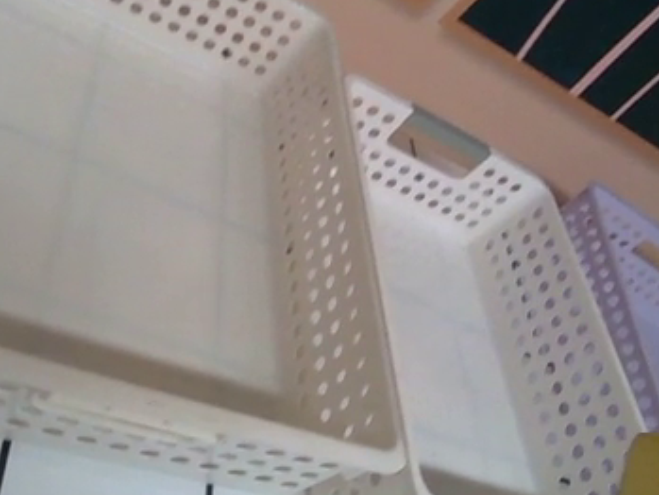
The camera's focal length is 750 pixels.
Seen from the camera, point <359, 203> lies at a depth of 42.4 centimetres.
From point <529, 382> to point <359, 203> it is 21.3 centimetres.
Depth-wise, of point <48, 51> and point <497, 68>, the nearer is point <48, 51>.
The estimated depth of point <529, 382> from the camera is 55.1 centimetres.
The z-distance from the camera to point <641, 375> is 54.2 centimetres.
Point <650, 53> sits 66.0 centimetres from the camera.
